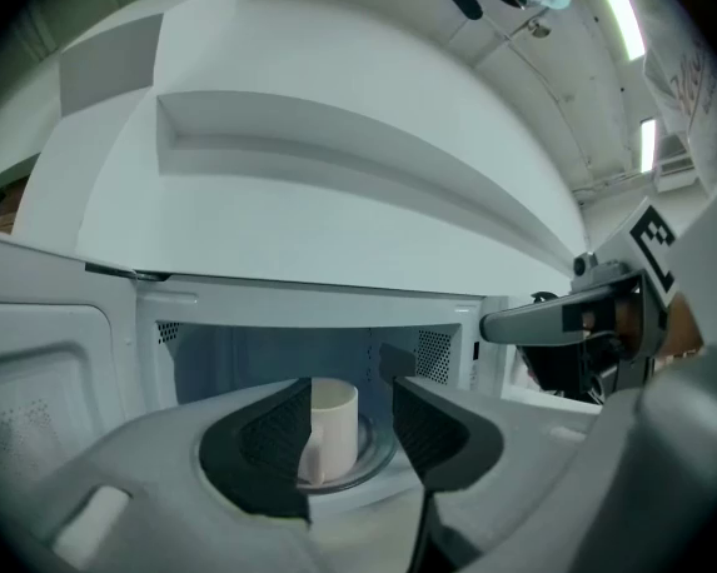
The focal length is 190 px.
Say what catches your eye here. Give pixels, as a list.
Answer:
- cream cup [333, 431]
- glass turntable [372, 459]

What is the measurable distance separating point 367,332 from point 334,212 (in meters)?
0.343

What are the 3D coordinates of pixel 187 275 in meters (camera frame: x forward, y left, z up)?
(0.100, 0.116, 0.007)

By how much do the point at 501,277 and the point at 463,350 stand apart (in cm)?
87.7

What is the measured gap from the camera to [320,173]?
0.505m

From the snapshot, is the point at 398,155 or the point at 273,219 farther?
the point at 398,155

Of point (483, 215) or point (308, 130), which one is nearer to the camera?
point (308, 130)

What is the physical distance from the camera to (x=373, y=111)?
0.402m

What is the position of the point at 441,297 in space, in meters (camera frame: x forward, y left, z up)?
(0.186, -0.086, -0.011)

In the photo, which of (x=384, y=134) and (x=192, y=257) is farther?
(x=384, y=134)

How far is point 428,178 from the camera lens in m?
0.647

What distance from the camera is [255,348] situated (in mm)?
350

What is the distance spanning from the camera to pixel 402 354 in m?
0.299

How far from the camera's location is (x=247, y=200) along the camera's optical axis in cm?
42.5

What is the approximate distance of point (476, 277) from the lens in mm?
736

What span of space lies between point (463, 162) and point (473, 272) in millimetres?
437

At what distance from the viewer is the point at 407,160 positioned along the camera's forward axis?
0.562 meters

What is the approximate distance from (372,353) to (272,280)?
324mm
